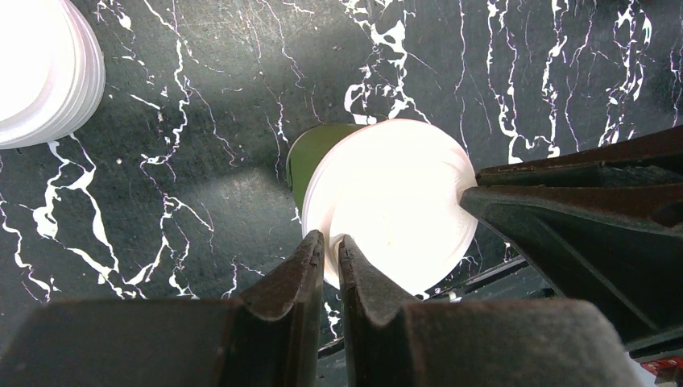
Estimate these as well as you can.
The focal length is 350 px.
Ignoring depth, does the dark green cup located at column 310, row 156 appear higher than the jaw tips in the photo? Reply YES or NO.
YES
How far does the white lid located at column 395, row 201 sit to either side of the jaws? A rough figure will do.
3 centimetres right
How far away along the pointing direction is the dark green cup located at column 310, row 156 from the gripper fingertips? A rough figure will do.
Approx. 7 centimetres
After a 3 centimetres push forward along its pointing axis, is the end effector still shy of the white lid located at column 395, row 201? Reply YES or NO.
NO
